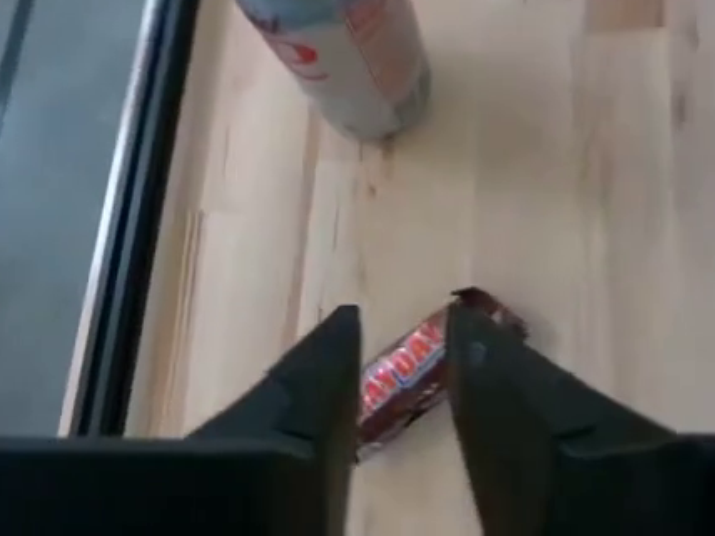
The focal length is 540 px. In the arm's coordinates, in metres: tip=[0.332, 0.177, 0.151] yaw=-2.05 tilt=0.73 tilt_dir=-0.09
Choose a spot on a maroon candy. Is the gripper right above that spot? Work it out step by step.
Maroon candy: at (410, 373)
Spot straight below the gripper: (490, 380)
Offset right in the image: about -0.033 m
Offset up in the image: about 0.003 m
Image right, in the arm's axes = (cos(yaw), sin(yaw)) = (cos(-2.05), sin(-2.05)) = (-0.461, -0.887)
Image up, in the arm's axes = (-sin(yaw), cos(yaw)) = (0.887, -0.461)
Move = offset right * image right + offset up * image up = -0.033 * (-0.461, -0.887) + 0.003 * (0.887, -0.461) = (0.018, 0.028) m
New position = tip + move = (0.332, 0.177) + (0.018, 0.028) = (0.350, 0.205) m
Distance to move = sqrt(0.018^2 + 0.028^2) = 0.033 m
Lined up (within 0.02 m)? 0.033 >= 0.02, so no
